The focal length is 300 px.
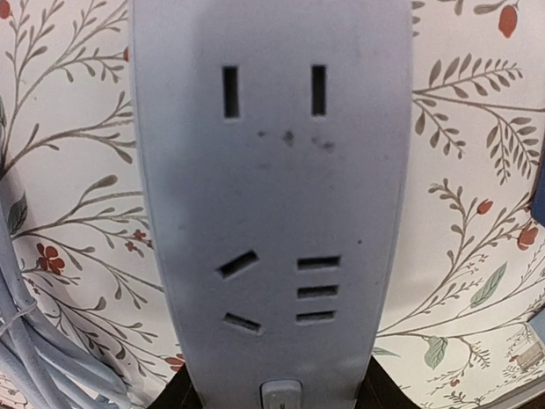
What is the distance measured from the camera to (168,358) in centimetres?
11.6

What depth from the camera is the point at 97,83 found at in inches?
2.71

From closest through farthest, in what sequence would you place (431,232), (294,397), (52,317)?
1. (294,397)
2. (431,232)
3. (52,317)

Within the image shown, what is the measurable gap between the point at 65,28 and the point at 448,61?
0.107 metres

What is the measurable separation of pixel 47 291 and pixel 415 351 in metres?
0.166

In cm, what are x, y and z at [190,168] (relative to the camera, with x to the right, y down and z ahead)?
(-1.3, -0.5, 4.5)

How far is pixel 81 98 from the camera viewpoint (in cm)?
7.0

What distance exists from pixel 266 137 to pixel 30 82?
0.274 feet

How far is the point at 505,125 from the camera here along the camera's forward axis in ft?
0.233

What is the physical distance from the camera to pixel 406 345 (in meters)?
0.111

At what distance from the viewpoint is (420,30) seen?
62 millimetres

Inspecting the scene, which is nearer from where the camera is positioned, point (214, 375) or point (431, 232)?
point (214, 375)

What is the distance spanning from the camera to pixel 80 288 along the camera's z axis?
10.0 cm

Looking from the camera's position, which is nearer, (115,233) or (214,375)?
(214,375)

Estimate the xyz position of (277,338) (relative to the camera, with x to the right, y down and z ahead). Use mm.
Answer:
(1, 28, 58)

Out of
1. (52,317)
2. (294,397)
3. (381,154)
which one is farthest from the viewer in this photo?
(52,317)

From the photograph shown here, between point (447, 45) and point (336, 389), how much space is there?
9.6 cm

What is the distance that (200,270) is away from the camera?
0.051 meters

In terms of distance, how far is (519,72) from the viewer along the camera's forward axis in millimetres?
64

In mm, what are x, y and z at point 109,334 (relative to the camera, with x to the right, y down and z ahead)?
(-73, 58, 112)

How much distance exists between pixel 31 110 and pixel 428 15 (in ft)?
0.392

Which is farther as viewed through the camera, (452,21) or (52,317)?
(52,317)

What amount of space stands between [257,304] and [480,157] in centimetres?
7.7
